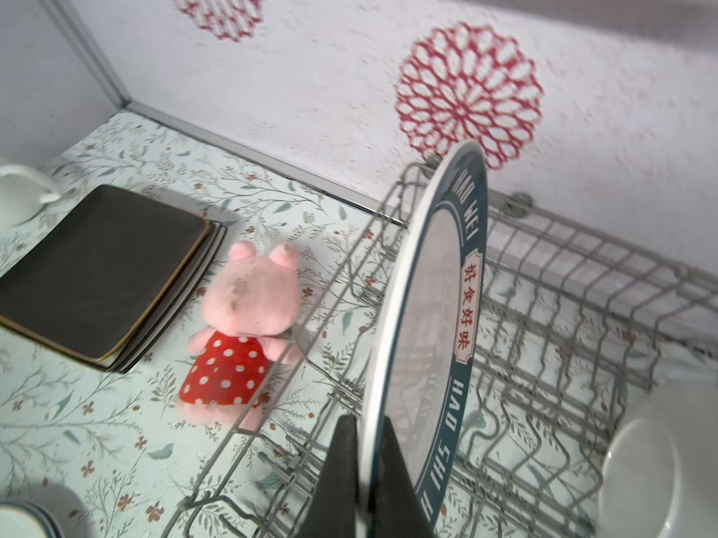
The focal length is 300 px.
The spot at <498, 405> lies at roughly 35cm from the camera.
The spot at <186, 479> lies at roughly 33cm from the camera.
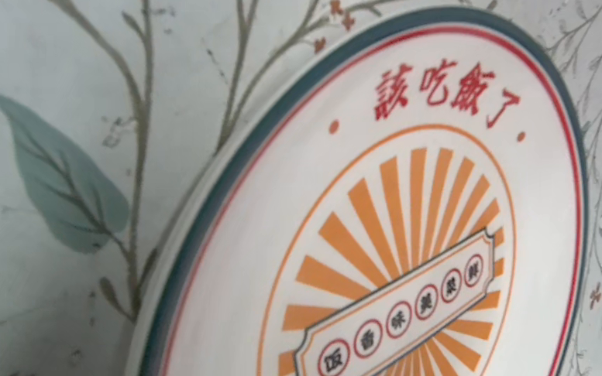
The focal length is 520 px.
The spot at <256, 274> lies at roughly 12cm from the camera.
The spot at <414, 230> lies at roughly 15cm from the camera.
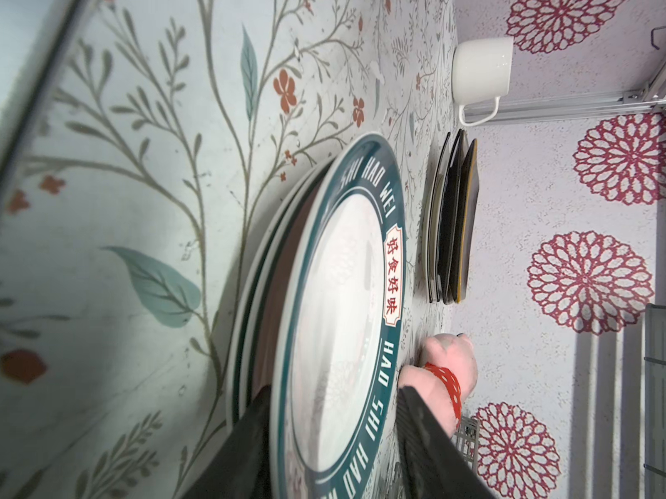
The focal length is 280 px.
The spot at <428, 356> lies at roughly 40cm from the camera.
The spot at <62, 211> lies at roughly 7cm from the camera.
